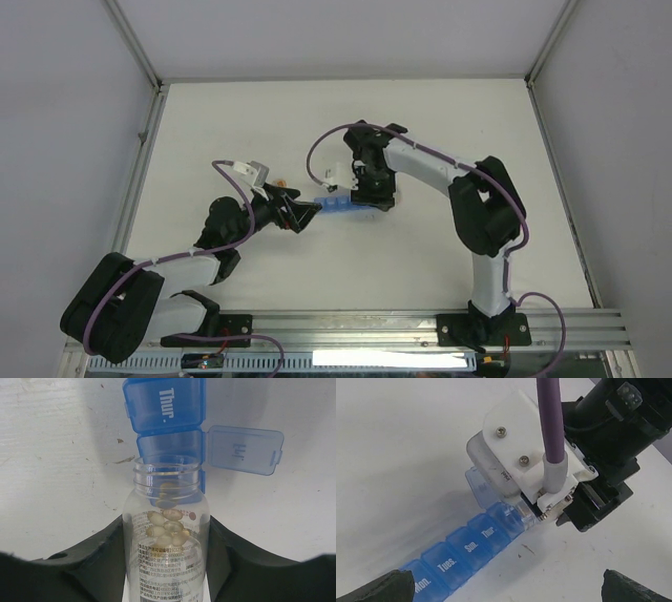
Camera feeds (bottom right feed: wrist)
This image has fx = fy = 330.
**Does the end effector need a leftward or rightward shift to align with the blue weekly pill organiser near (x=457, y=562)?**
Left.

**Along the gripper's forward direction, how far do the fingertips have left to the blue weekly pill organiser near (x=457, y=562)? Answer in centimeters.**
~7.1 centimeters.

